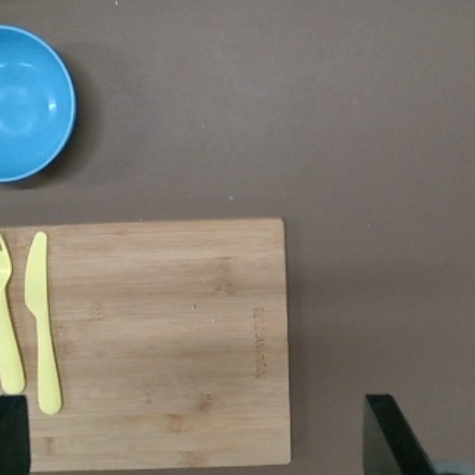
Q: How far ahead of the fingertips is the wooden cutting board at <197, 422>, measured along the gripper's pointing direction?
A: Still 14.2 inches.
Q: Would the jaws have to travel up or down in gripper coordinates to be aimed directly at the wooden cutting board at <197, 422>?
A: Go down.
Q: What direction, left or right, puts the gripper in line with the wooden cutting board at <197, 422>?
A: That's left.
